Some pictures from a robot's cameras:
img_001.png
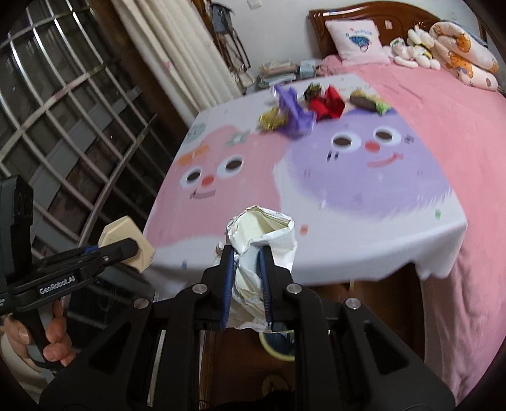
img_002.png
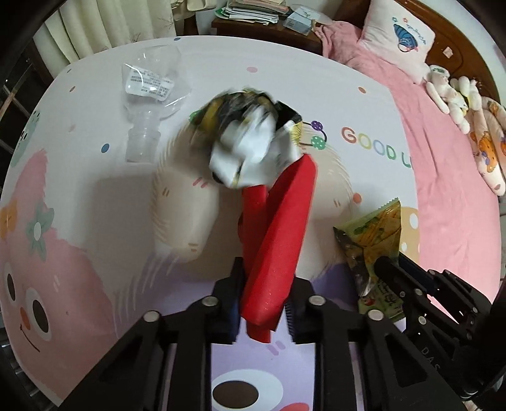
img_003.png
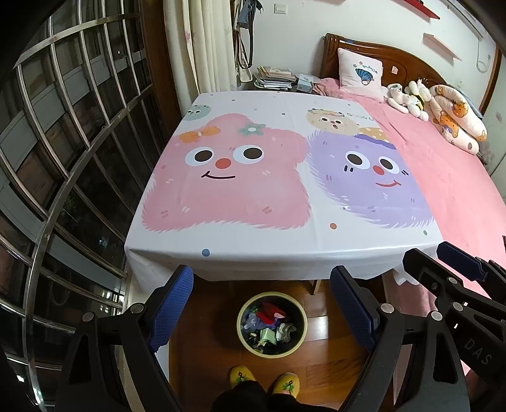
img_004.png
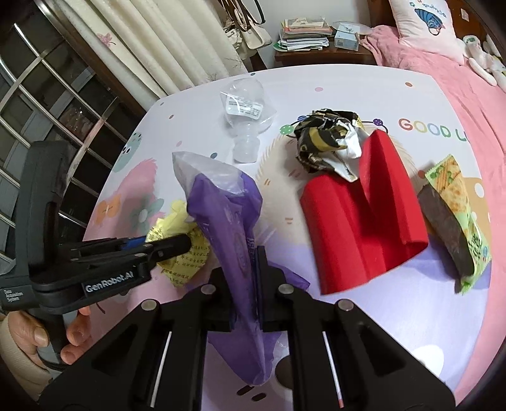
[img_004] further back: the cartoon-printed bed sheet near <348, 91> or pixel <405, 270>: the cartoon-printed bed sheet near <348, 91>
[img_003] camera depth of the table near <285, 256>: 0.31 metres
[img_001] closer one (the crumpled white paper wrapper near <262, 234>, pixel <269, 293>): pixel <269, 293>
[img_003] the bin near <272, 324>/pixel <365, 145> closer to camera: pixel <365, 145>
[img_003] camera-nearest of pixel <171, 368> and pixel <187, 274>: pixel <187, 274>
